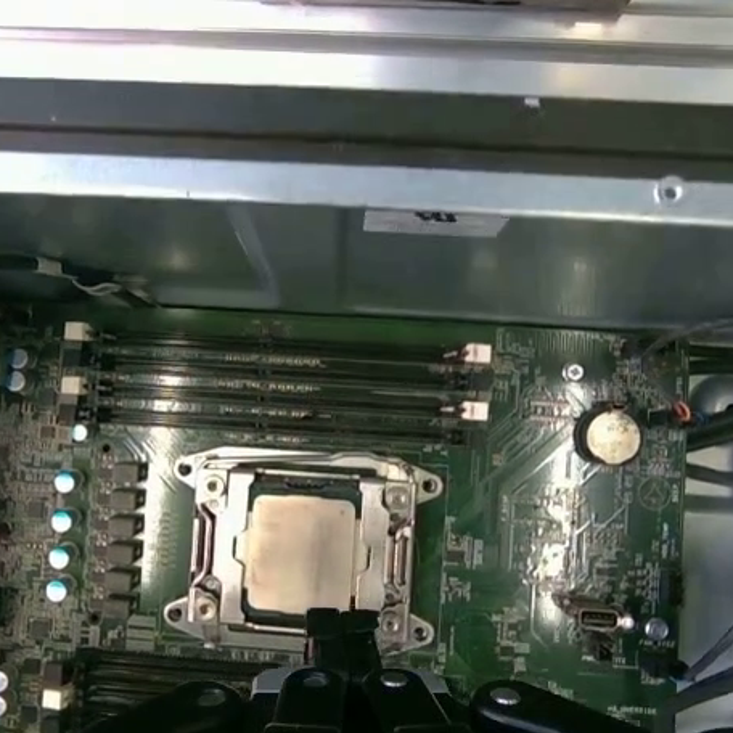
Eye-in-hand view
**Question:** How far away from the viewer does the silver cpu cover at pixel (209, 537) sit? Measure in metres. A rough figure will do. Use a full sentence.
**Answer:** The range from the camera to the silver cpu cover at pixel (209, 537) is 0.24 metres.

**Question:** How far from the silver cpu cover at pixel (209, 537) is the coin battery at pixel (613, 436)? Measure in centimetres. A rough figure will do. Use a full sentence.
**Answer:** Measured point to point, the coin battery at pixel (613, 436) and the silver cpu cover at pixel (209, 537) are 16 centimetres apart.

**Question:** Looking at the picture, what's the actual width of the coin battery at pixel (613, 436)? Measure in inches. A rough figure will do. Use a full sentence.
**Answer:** The real width of the coin battery at pixel (613, 436) is roughly 1 inch.

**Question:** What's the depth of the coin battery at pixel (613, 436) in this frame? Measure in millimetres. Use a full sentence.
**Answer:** From the lens, the coin battery at pixel (613, 436) is about 235 millimetres away.

